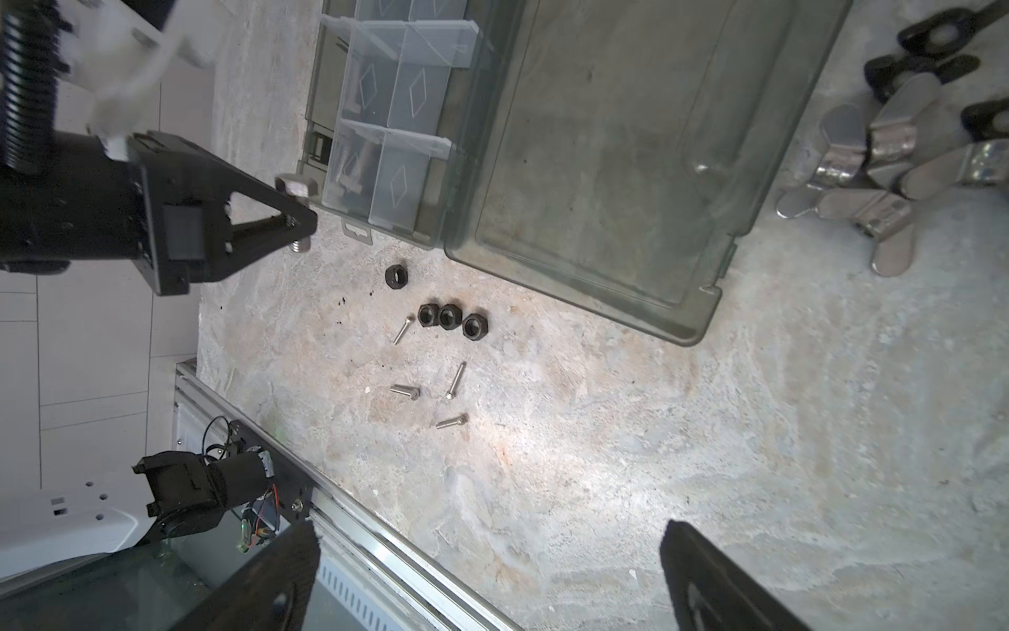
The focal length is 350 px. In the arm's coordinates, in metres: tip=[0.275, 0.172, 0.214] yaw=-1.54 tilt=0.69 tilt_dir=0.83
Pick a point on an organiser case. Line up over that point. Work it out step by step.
Organiser case: at (382, 180)
Spot straight below the gripper: (619, 404)
Gap right in the picture ≈ -0.185 m
Gap up in the picture ≈ 0.176 m
Picture right, in the arm's axes = (cos(yaw), sin(yaw)) = (cos(-1.54), sin(-1.54)) = (0.031, -1.000)
Picture up, in the arm's axes = (-sin(yaw), cos(yaw)) = (1.000, 0.031)
Move = gap right × picture right + gap up × picture up = -0.185 × (0.031, -1.000) + 0.176 × (1.000, 0.031) = (0.170, 0.190) m
Target = tip + move = (0.275, 0.172) + (0.170, 0.190) = (0.445, 0.362) m
Distance to move = √(0.170² + 0.190²) = 0.255 m
Lined up before the move (within 0.02 m)? 0.255 ≥ 0.02, so no
